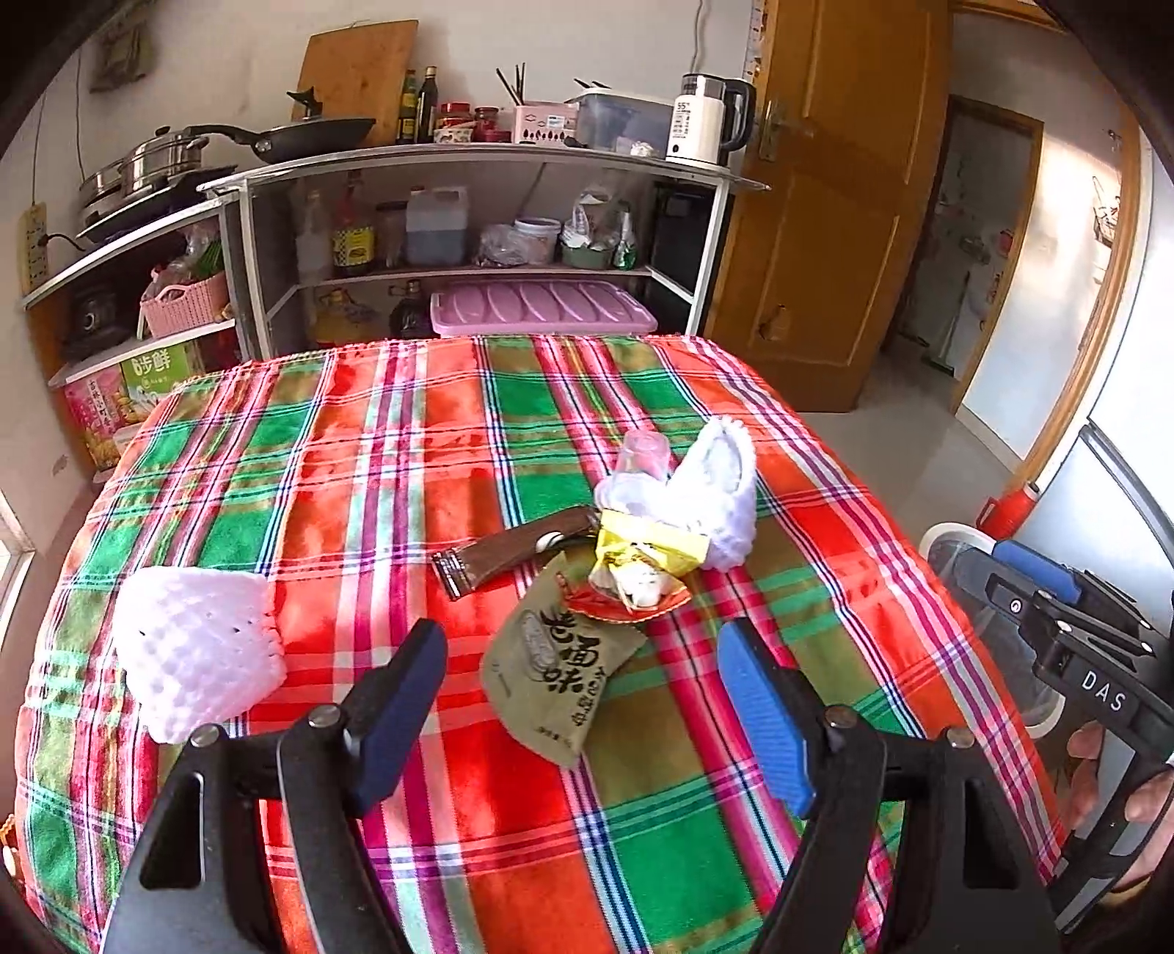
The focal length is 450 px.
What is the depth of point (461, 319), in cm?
91.3
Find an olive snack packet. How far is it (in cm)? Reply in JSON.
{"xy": [560, 679], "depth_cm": 16.2}
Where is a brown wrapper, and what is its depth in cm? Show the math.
Position in the image: (514, 549)
Edge pixels: (439, 580), (594, 507)
Apparent size = √((594 − 439)² + (580 − 507)²) = 171 px
Real size ≈ 8.6 cm
Depth = focal length × real size / apparent size = 450 × 8.6 / 171 = 22.6 cm
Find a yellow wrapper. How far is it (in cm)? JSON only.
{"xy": [645, 563], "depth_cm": 19.0}
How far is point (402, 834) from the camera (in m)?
0.116
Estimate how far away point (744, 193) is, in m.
0.884
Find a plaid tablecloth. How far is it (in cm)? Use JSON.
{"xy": [351, 471], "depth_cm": 24.3}
